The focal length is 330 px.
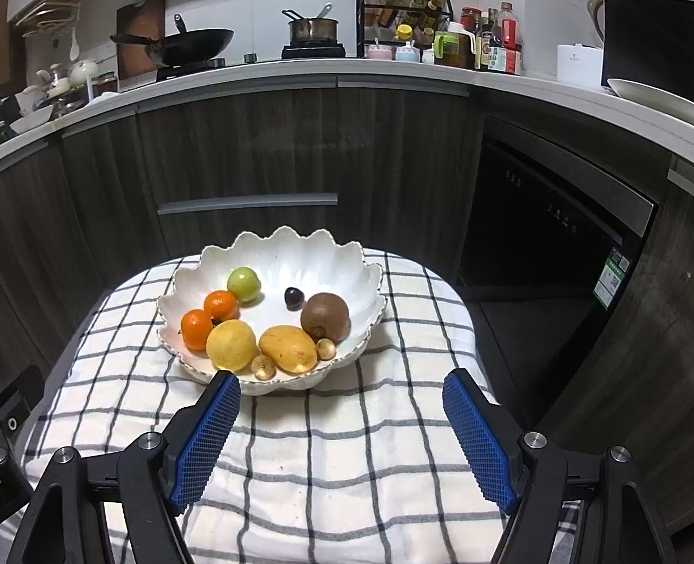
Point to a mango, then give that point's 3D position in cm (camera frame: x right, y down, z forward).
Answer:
(288, 348), at (-6.3, 7.2, 34.9)

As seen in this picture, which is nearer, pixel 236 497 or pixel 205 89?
pixel 236 497

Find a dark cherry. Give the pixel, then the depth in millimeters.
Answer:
(293, 296), 440 millimeters

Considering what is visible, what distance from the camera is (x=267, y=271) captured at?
1.641 feet

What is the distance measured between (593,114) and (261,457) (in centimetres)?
61.3

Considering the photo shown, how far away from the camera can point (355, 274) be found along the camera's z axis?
0.453m

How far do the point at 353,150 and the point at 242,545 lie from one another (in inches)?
34.96

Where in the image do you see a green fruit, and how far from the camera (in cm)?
(244,284), 43.6 cm

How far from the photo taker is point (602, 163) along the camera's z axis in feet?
1.183

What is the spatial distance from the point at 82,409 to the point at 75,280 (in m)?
0.940

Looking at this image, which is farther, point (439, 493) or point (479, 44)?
point (479, 44)

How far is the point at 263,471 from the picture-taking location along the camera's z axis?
270 millimetres

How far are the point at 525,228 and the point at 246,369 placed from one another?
2.009 ft

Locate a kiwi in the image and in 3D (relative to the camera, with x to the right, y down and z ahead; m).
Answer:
[326,317], at (-0.024, 0.040, 0.374)

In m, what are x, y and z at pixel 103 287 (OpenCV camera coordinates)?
(-1.018, 0.019, 1.098)

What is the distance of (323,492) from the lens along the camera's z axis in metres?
0.255

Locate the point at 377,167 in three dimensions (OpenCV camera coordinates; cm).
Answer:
(8.7, -32.3, 88.9)

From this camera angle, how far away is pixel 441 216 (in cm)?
97.9

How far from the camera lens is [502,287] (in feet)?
2.496

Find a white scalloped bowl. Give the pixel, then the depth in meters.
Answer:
(314,252), 0.497 meters

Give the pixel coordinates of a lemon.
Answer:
(231, 346)

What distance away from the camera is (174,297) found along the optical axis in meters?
0.395

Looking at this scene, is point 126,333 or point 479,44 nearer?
point 126,333
